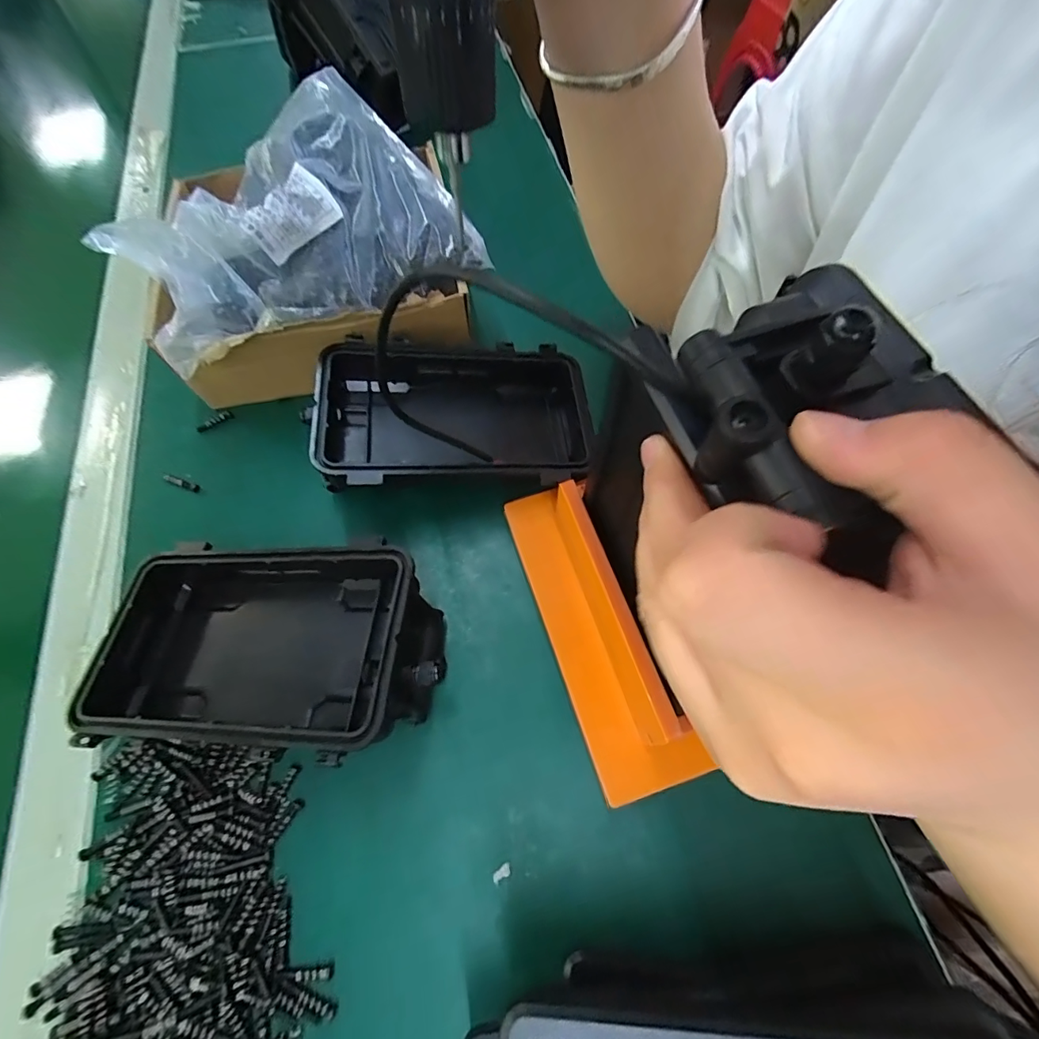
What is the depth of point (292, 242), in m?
0.28
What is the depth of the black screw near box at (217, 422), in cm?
35.7
